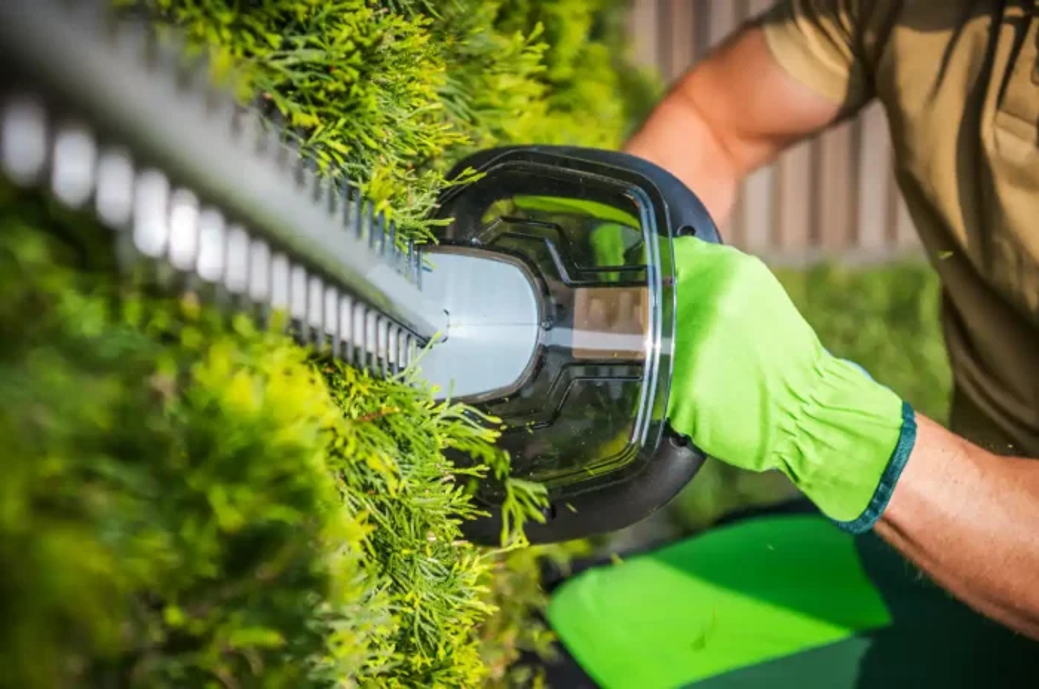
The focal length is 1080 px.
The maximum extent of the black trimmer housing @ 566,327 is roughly 0.195 m.
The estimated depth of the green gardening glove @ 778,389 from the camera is 0.542 m.
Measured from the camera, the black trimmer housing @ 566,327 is 0.529 m away.
